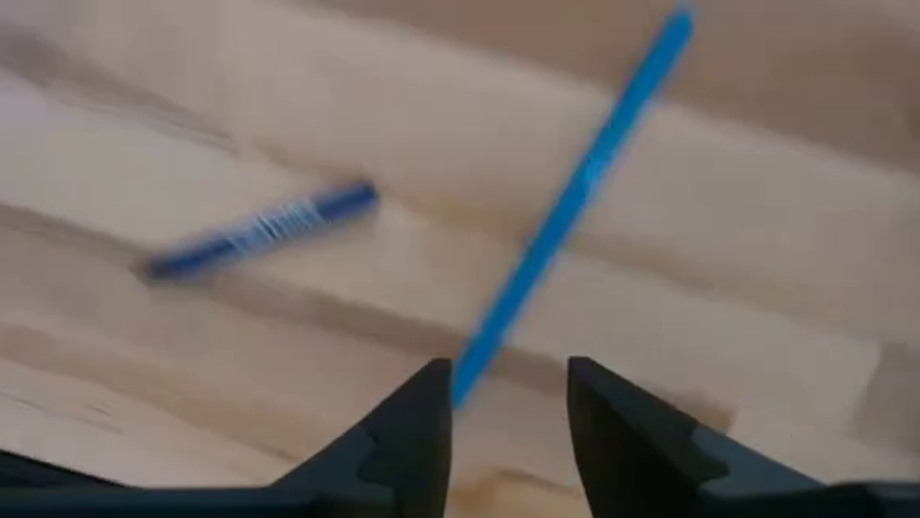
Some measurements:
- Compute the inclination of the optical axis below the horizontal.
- Around 81 deg
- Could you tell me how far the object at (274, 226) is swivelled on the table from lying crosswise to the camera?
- Around 20 deg
